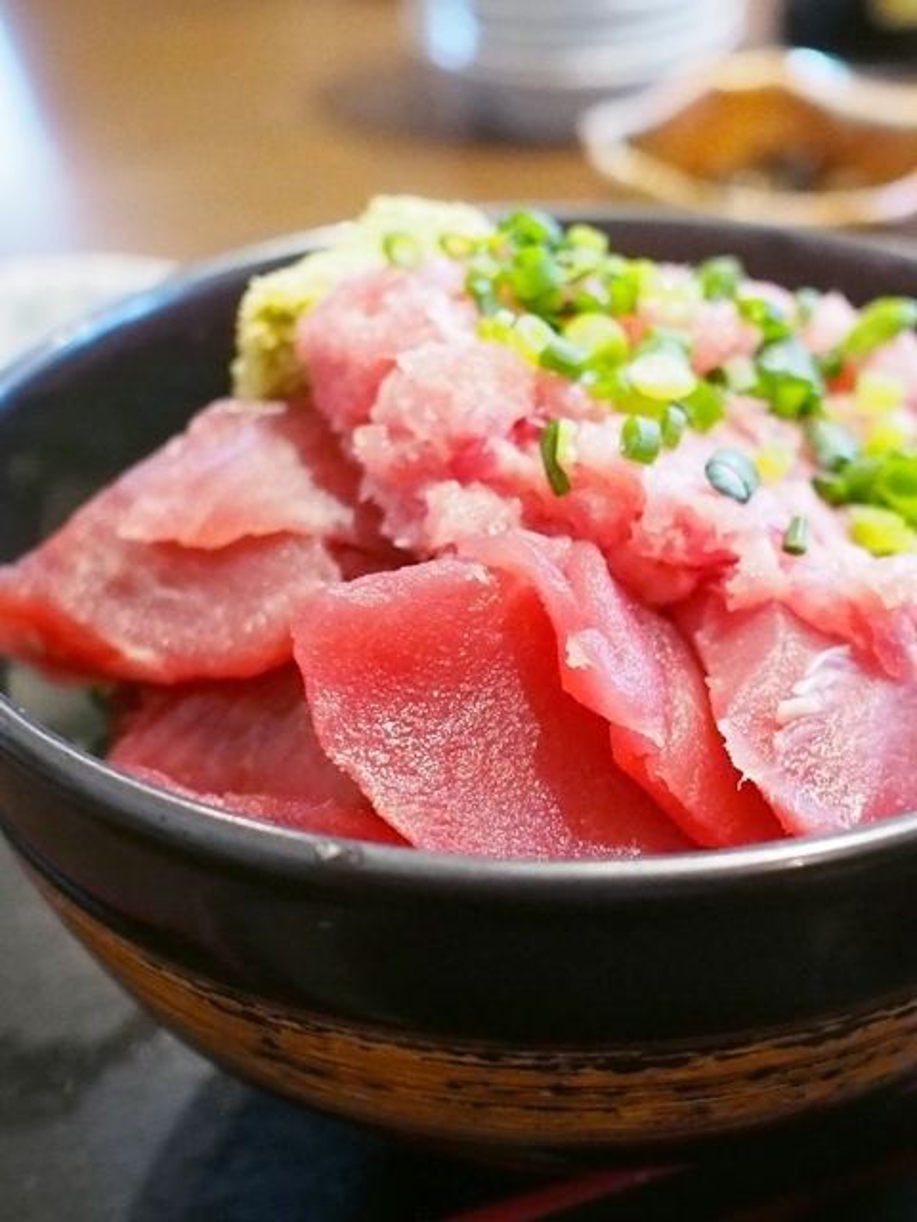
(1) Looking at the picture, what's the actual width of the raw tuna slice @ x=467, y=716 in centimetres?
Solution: 3.3
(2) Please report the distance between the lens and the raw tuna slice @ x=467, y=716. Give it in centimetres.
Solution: 27.1
